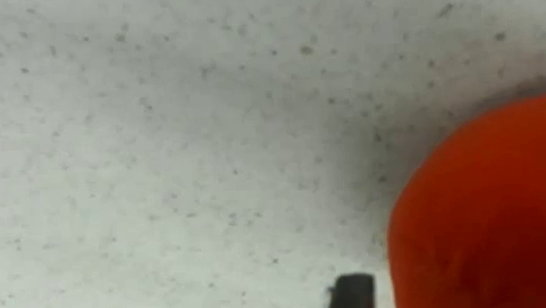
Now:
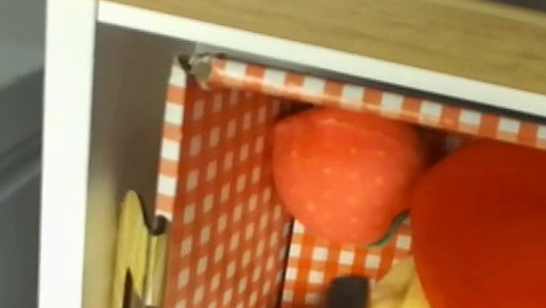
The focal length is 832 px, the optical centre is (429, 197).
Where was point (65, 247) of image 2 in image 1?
out of view
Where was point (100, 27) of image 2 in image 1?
out of view
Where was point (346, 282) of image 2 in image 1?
on the gripper
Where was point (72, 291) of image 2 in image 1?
out of view
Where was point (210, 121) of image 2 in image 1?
out of view
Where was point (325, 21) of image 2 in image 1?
out of view
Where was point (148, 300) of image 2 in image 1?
out of view
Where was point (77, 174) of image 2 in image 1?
out of view
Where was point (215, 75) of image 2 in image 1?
out of view
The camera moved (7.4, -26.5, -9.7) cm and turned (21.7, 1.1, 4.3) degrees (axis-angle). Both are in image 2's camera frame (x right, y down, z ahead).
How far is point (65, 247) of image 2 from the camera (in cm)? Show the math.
In image 1: out of view, so can't triangulate
Estimated depth ≈ 25.6 cm
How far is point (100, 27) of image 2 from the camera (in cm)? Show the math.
In image 1: out of view, so can't triangulate
Estimated depth ≈ 22.3 cm
